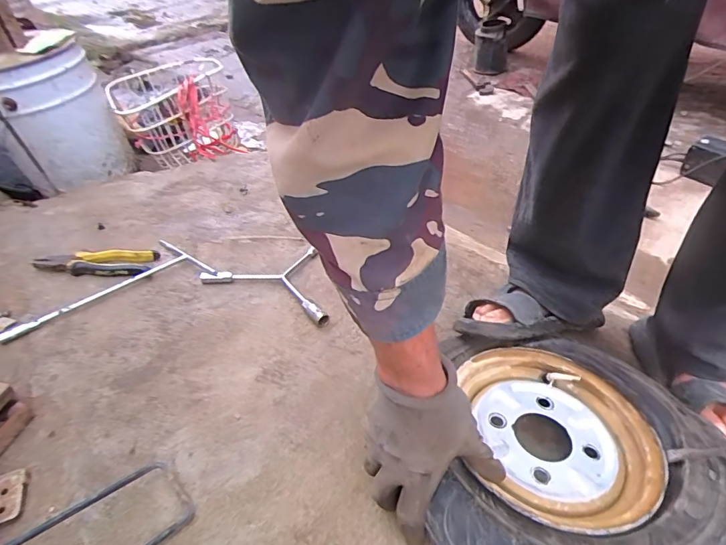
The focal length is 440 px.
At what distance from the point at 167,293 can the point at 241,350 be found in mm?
186

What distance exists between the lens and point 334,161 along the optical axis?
245mm

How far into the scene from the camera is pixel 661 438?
45.6cm

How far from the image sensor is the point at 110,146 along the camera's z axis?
123.5 cm

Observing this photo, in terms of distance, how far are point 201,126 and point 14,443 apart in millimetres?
1012

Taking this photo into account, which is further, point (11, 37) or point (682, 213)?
point (682, 213)

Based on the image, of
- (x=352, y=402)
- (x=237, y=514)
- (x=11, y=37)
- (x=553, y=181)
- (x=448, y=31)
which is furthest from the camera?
(x=11, y=37)

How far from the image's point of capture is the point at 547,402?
1.708 ft

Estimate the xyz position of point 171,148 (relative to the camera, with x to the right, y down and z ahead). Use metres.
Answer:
(-0.587, -0.379, 1.338)

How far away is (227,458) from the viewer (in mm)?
486

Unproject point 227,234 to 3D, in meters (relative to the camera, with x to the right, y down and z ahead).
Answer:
(-0.274, -0.076, 0.880)

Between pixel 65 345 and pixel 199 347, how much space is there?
18.0 centimetres

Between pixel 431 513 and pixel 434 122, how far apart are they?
0.34 meters

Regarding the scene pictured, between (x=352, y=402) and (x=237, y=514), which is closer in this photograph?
(x=237, y=514)

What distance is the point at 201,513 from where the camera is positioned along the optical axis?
435 millimetres

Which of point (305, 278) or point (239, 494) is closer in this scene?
point (239, 494)

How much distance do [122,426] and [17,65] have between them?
970mm

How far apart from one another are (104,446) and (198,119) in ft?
3.38

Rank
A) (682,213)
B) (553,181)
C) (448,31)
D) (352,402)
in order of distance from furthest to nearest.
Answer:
(682,213) → (352,402) → (553,181) → (448,31)

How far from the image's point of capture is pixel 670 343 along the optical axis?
615 mm

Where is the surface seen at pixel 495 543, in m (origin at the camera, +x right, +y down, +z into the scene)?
(0.111, 0.226, 0.364)

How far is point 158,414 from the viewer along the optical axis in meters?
0.52

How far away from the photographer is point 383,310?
1.045 ft
